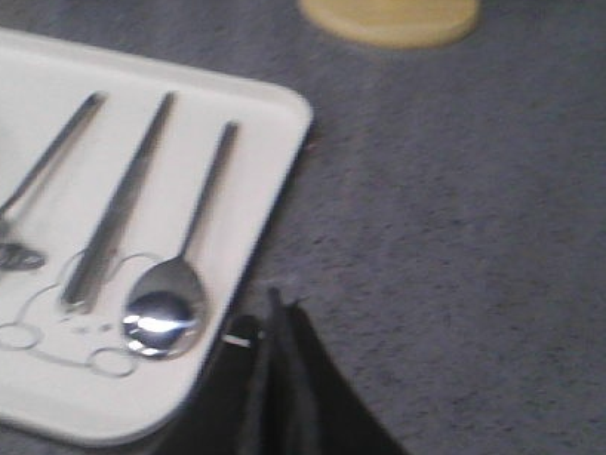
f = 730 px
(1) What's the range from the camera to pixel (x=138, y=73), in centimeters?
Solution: ~49 cm
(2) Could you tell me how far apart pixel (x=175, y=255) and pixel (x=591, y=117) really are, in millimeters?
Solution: ~308 mm
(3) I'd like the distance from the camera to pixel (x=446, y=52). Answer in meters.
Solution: ~0.56 m
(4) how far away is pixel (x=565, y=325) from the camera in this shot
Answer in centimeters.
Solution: ~36 cm
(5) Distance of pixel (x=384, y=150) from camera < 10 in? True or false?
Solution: false
